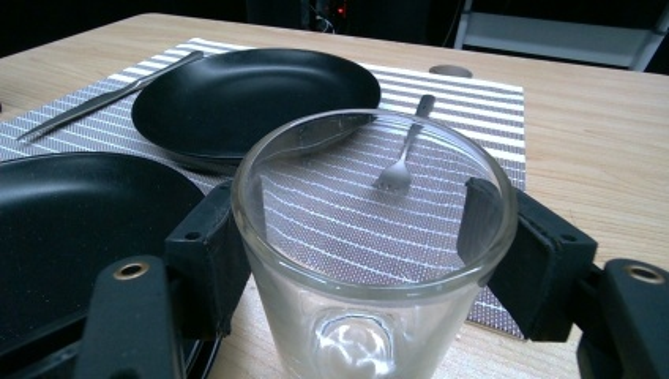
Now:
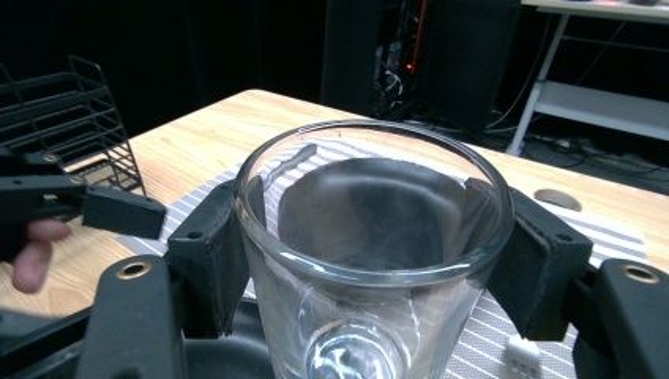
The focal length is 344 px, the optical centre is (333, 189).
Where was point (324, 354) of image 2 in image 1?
moved
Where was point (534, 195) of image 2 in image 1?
[429, 69]
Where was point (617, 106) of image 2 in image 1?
[537, 31]
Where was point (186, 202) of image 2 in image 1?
[53, 107]
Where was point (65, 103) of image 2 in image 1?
out of view
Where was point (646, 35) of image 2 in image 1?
out of view
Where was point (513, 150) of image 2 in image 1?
hidden
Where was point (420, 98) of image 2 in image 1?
hidden
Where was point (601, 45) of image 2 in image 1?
out of view
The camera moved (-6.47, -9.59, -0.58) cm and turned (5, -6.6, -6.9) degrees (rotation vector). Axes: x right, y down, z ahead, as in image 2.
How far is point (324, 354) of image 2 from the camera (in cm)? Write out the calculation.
Same point in image 1: it moved, so can't triangulate
Depth by eye ≈ 7.5 cm
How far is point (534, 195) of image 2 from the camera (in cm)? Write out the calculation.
Same point in image 1: (429, 69)
Lens distortion: small
Corrected for the turn = (429, 69) rotated by (-5, 6.6, 6.9) degrees = (483, 112)
Shift in y = 112 - 195 = -83 px
Pixels from centre = 112 - 189 = -77 px
Depth = (focal length × move down - pixels from centre × move ahead) / shift = (344 × (-9.59) - (-77) × (-0.58)) / (-83) = (-3298.96 - 44.66) / (-83) = -3343.62 / (-83) = 40.3 cm
